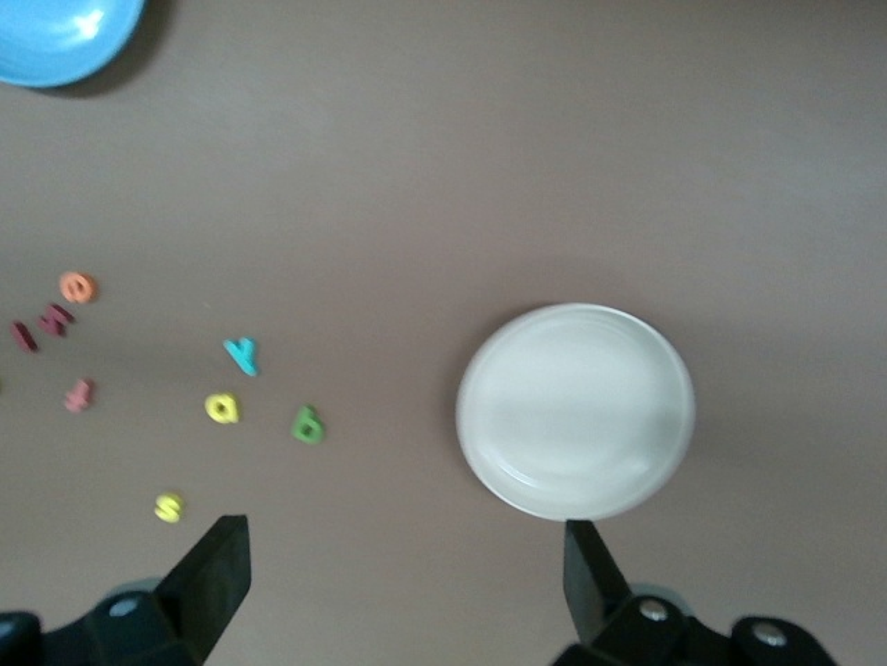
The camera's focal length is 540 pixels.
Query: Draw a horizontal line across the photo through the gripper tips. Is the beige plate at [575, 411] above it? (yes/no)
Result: yes
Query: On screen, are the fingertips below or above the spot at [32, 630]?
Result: above
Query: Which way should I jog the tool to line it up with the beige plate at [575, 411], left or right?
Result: right
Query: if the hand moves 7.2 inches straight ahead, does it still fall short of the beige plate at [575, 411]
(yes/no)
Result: yes
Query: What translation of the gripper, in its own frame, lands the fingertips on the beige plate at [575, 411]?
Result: 5.1 inches right, then 1.8 inches down, then 12.3 inches forward
